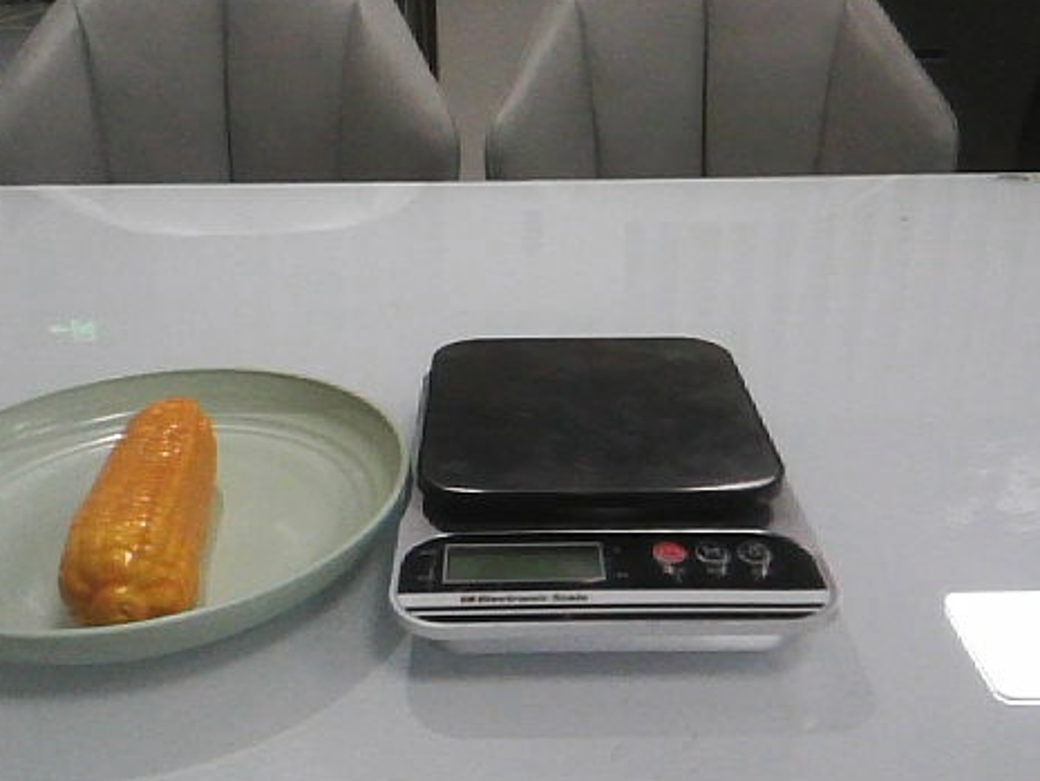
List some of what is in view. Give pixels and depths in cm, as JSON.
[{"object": "orange corn cob", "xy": [139, 535], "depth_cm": 35.1}, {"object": "black electronic kitchen scale", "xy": [593, 493], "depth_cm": 39.4}]
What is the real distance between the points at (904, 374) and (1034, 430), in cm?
7.6
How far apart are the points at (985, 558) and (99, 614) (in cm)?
32.1
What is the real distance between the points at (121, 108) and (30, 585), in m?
0.890
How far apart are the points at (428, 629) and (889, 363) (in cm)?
35.0
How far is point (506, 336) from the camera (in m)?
0.648
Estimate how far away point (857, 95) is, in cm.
115.0
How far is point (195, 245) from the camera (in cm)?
81.1
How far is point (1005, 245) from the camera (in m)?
0.792
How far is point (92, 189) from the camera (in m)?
1.161
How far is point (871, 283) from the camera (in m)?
0.717
